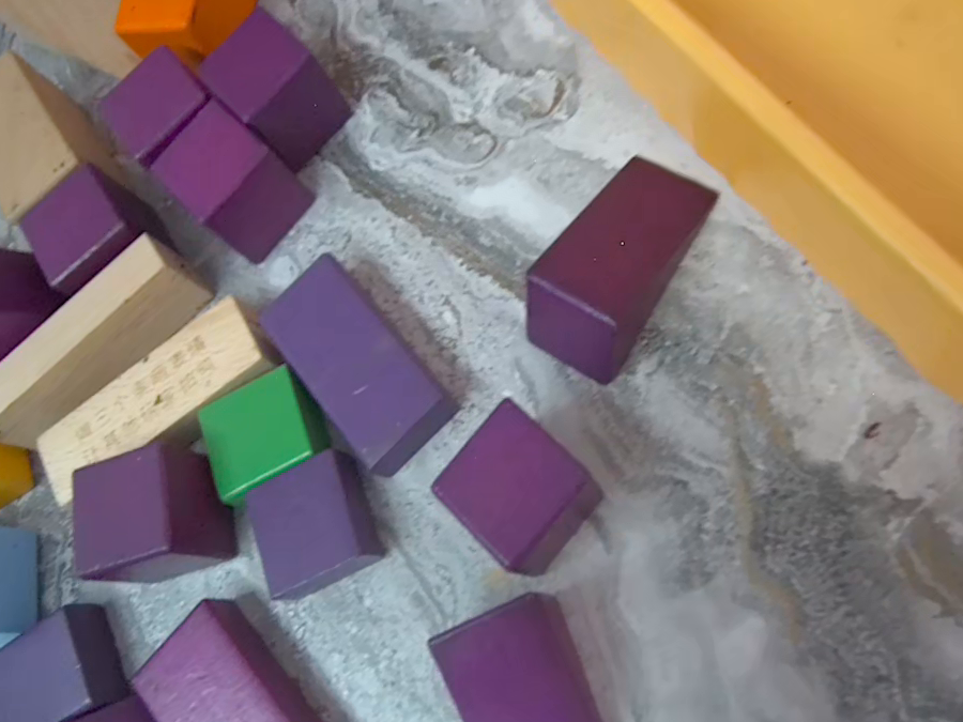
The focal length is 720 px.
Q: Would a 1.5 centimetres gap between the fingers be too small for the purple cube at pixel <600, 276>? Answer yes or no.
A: yes
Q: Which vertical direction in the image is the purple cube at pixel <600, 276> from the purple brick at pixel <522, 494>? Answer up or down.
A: up
